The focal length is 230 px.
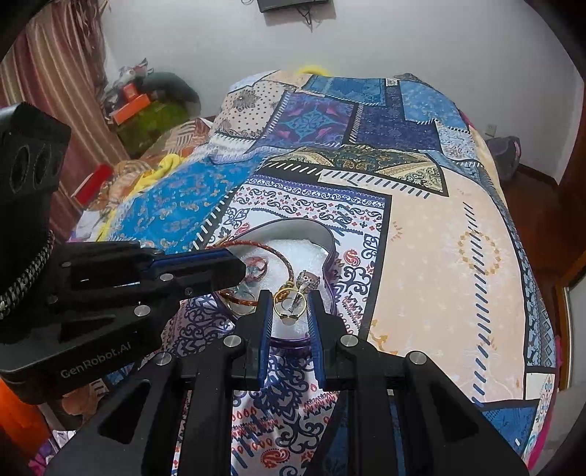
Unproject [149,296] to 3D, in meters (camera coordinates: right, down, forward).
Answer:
(-0.059, 0.024, 0.084)

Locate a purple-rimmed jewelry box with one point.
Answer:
(328, 234)

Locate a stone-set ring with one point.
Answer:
(310, 279)

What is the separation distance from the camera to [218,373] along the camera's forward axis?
61 mm

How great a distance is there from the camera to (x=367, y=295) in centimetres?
16.4

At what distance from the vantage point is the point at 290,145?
41.7 centimetres

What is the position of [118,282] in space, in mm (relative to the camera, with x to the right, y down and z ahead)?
(-103, 25, 111)

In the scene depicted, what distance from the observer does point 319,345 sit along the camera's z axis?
0.08 metres

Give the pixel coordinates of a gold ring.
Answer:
[289,304]

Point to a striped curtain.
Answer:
[55, 73]

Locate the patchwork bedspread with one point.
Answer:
(440, 256)

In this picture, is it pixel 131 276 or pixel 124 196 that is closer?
pixel 131 276

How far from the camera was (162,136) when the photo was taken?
1028mm

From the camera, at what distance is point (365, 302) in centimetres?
16.1

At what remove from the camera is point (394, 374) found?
61 mm

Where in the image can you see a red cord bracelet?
[271, 249]

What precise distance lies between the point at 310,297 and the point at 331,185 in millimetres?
165

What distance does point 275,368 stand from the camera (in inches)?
5.31

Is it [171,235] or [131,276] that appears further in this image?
[171,235]

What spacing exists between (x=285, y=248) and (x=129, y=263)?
4.56 inches

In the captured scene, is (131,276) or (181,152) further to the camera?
(181,152)

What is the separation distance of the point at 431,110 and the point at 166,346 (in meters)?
0.70

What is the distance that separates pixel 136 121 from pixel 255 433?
5.765 feet
